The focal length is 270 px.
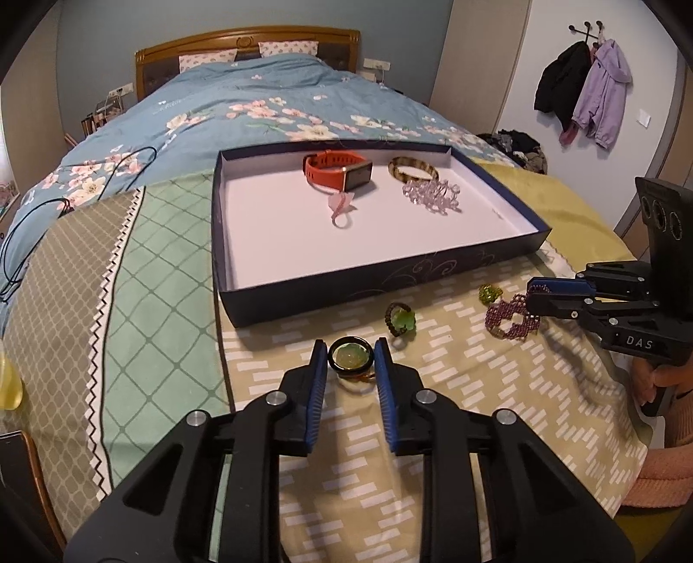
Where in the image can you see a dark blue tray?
(347, 286)

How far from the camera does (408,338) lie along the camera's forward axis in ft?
0.49

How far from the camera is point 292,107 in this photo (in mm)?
689

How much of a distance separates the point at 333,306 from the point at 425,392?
0.09 m

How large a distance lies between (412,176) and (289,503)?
0.959 feet

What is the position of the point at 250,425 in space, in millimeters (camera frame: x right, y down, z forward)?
(-28, 42, 65)

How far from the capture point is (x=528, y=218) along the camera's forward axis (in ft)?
0.78

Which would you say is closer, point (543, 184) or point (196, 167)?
point (196, 167)

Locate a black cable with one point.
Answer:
[65, 204]

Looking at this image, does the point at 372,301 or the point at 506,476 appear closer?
the point at 506,476

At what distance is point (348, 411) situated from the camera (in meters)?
0.12

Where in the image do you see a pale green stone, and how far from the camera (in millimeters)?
(351,357), 128 millimeters

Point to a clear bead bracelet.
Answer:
[431, 195]

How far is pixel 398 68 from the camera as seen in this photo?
6.039 feet

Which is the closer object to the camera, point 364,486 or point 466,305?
point 364,486

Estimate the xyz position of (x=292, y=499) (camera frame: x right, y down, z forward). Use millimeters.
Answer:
(-25, 95, 84)

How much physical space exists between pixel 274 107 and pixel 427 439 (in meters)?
0.83

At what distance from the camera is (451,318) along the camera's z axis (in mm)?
163

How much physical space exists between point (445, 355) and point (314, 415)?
3.71 inches

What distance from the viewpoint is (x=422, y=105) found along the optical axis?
1.04 meters

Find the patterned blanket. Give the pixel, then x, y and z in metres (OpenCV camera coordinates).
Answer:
(476, 368), at (0.076, 0.053, 0.141)

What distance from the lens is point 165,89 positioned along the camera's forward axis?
3.274 feet

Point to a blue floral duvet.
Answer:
(260,108)
